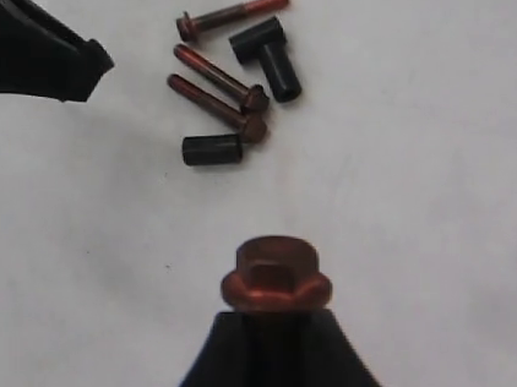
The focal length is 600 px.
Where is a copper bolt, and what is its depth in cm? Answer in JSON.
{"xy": [191, 28], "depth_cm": 38.8}
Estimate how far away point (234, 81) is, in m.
0.371
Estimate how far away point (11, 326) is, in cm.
36.0
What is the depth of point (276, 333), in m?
0.102
